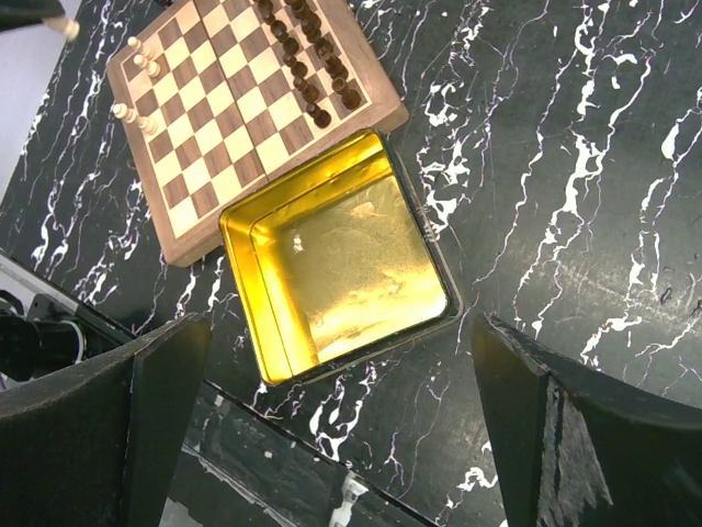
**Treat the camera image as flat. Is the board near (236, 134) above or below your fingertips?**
Above.

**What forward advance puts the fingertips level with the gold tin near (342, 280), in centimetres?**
~18.9 centimetres.

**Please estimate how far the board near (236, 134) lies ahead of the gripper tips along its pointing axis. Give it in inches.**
~13.1 inches.

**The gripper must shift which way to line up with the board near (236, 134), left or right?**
Left.

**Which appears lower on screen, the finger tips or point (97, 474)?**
Point (97, 474).

